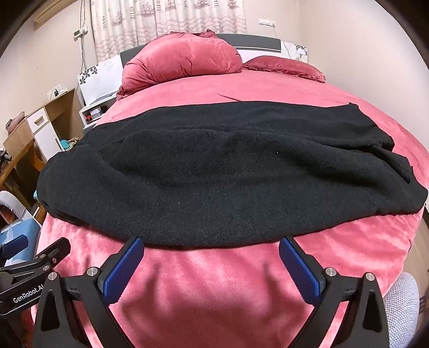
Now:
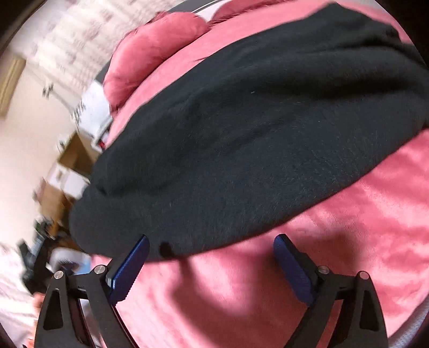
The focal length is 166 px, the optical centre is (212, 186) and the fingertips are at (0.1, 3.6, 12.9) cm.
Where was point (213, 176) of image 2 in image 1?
[224, 197]
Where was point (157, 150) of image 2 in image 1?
[188, 156]
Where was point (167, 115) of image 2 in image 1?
[211, 134]
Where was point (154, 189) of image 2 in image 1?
[165, 185]
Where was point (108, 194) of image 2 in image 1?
[112, 166]
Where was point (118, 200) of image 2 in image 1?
[124, 178]
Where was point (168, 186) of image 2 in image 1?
[180, 188]
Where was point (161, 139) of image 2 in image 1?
[198, 150]
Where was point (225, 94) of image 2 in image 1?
[258, 144]
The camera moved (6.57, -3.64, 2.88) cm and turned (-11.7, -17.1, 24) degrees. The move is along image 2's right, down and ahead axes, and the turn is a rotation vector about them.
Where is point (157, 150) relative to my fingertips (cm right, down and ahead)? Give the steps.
Match in image 1: (188, 156)
Lens distortion: small
With the camera's turn undone = (188, 156) rotated by (11.7, 17.1, -24) degrees = (219, 123)
Parallax in x = 219 − 157 = 62 px
Pixels from centre = 219 − 212 = 7 px
Depth = (focal length × move right − pixels from centre × move ahead) / parallax = (166 × 6.57 − 7 × 2.88) / 62 = (1090.62 − 20.16) / 62 = 1070.46 / 62 = 17.3 cm
Right of the camera ≈ -6.1 cm
Down from the camera ≈ -4.1 cm
From the fingertips = (right, down, depth) − fingertips = (-6.1, -4.1, 17.3) − (0.1, 3.6, 12.9) = (-6.2, -7.7, 4.4) cm
Is that point where the fingertips would close? no
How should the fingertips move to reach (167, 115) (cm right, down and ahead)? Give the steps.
Match in image 1: (211, 134)
Lens distortion: small
With the camera's turn undone = (211, 134) rotated by (11.7, 17.1, -24) degrees = (231, 87)
Parallax in x = 231 − 167 = 64 px
Pixels from centre = 231 − 212 = 19 px
Depth = (focal length × move right − pixels from centre × move ahead) / parallax = (166 × 6.57 − 19 × 2.88) / 64 = (1090.62 − 54.72) / 64 = 1035.9 / 64 = 16.2 cm
Right of the camera ≈ -4.9 cm
Down from the camera ≈ -7.7 cm
From the fingertips = (right, down, depth) − fingertips = (-4.9, -7.7, 16.2) − (0.1, 3.6, 12.9) = (-5.0, -11.3, 3.3) cm
Is that point where the fingertips would close? no
